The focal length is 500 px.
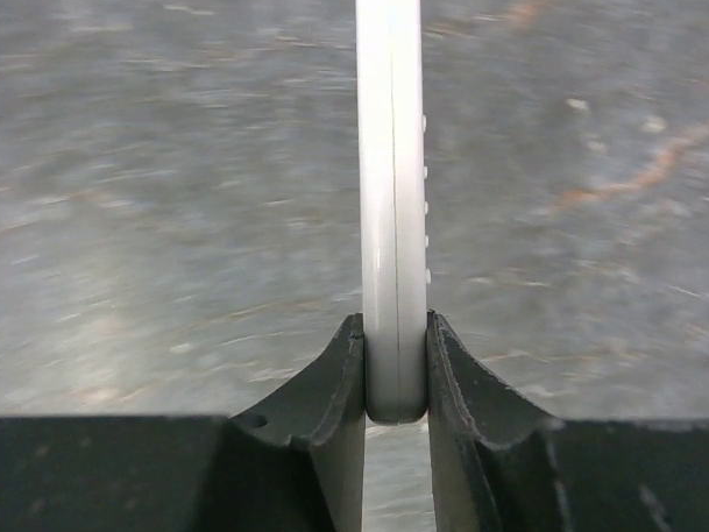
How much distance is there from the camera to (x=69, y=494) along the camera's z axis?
0.107 ft

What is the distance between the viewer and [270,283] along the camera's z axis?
24.1 cm

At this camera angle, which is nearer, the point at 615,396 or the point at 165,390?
the point at 165,390

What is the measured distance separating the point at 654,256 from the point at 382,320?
21.3 cm

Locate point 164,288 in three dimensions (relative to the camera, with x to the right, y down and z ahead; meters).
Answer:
(-0.085, 0.010, 0.236)

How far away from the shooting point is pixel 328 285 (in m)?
0.244

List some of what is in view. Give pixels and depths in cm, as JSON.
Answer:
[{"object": "remote control", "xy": [392, 162], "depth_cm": 12.6}]

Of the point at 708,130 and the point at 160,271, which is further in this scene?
the point at 708,130

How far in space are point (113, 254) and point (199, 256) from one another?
36 mm

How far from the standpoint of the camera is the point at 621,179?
0.262 metres

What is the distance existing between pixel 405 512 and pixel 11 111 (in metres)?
0.257

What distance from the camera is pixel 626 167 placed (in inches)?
10.33

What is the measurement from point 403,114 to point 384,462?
0.598 feet

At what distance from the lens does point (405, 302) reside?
0.126 metres

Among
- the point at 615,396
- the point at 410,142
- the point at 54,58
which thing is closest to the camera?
the point at 410,142

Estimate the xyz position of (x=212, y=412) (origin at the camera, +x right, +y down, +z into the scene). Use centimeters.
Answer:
(-6.5, 6.8, 23.8)

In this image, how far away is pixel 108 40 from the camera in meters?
0.232

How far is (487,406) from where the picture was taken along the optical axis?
0.078m
